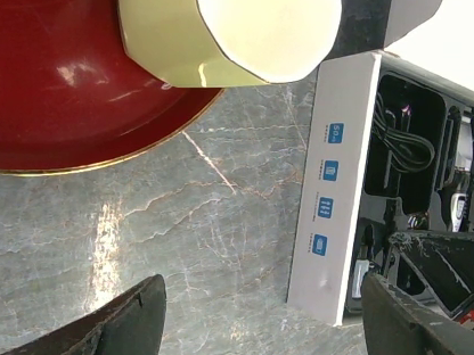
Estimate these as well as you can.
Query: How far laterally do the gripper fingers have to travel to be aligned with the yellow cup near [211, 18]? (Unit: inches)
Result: 0.8 in to the left
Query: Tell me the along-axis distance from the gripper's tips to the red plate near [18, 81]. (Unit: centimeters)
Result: 12.8 cm
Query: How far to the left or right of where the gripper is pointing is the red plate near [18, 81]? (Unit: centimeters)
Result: 13.0 cm to the left
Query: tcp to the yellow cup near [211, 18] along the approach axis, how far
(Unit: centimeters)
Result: 9.3 cm
